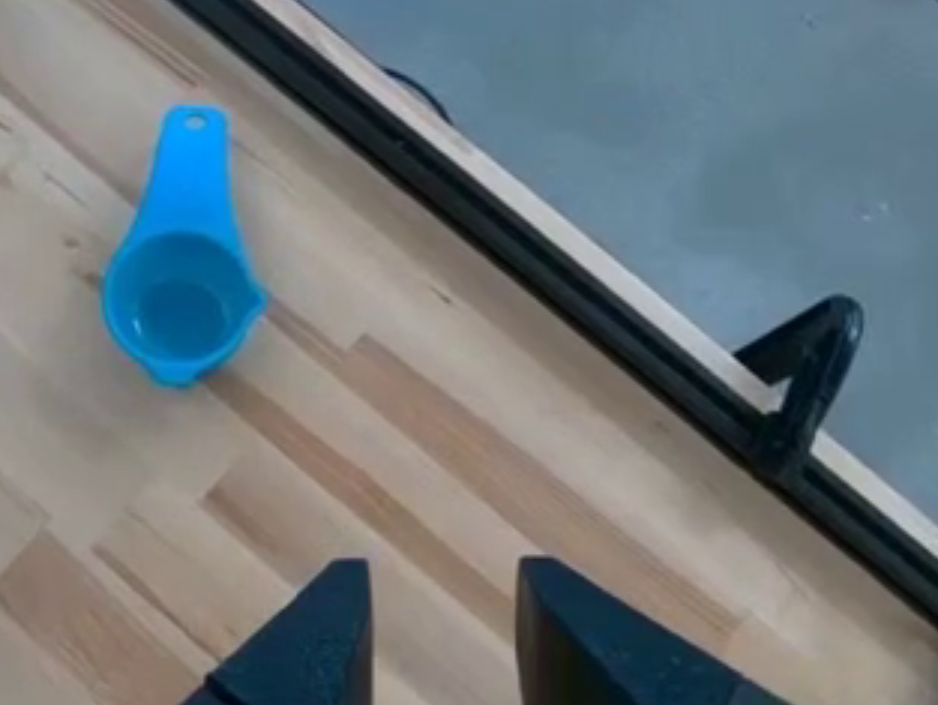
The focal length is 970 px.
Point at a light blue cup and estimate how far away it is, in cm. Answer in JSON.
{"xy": [181, 289], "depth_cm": 44.1}
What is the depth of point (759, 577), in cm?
46.5
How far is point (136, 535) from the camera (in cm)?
43.8
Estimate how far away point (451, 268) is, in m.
0.48
